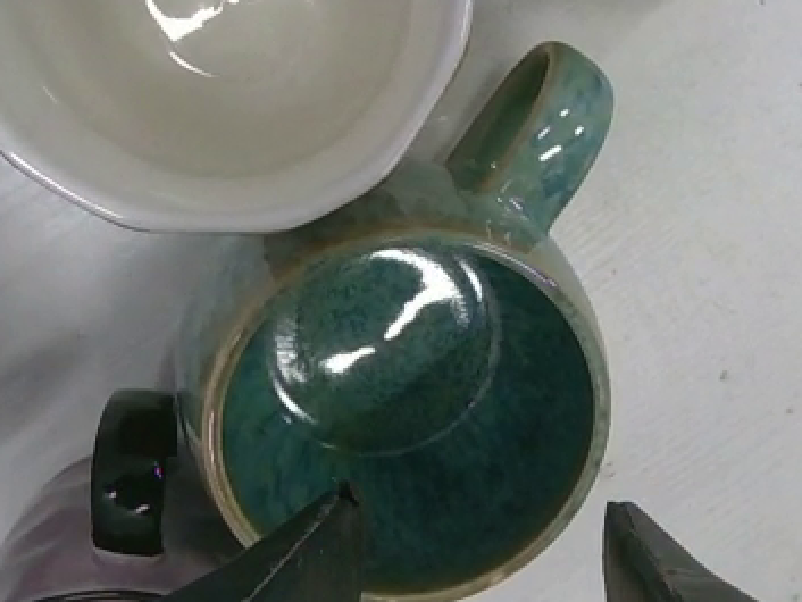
**Should a person facing the camera turn right to look at the cream mug located at <207, 42>?
(A) no (B) yes**
(B) yes

**If a scanner bar swept this photo starting at its right side, which would it pass over sooner, the green mug located at <401, 348> or the cream mug located at <207, 42>?
(A) the green mug (B) the cream mug**
(A) the green mug

